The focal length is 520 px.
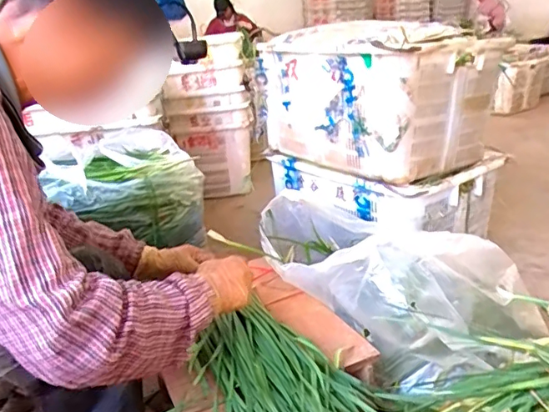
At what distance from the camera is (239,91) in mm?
2110

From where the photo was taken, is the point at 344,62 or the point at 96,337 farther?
the point at 344,62

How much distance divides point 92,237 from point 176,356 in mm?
331

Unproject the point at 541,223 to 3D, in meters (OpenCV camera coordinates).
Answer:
(1.071, 0.069, 2.066)

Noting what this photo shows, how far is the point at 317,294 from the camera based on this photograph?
3.348 ft

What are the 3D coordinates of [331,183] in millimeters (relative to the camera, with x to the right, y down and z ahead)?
(174, -67, 1567)

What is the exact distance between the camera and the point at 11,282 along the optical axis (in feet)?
1.927

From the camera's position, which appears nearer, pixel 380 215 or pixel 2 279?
pixel 2 279

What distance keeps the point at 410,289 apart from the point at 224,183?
1.570 m

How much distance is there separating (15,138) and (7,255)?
13.5cm

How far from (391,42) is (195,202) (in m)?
0.650

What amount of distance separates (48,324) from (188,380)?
0.260 metres

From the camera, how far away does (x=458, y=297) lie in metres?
0.944

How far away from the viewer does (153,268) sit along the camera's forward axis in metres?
0.990

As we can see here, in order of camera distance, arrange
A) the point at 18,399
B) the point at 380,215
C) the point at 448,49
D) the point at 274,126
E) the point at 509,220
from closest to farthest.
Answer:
the point at 18,399 → the point at 448,49 → the point at 380,215 → the point at 274,126 → the point at 509,220

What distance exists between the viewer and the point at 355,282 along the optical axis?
0.917m

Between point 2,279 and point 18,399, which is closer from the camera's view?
point 2,279

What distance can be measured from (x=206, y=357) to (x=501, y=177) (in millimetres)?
2197

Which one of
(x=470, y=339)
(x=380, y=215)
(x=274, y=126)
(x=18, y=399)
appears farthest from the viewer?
(x=274, y=126)

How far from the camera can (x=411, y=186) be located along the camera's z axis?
1.376 meters

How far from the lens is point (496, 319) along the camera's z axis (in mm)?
978

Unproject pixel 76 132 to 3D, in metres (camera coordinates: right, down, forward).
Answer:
(-0.582, -0.217, 1.514)

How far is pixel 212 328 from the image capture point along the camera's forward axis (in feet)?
2.955
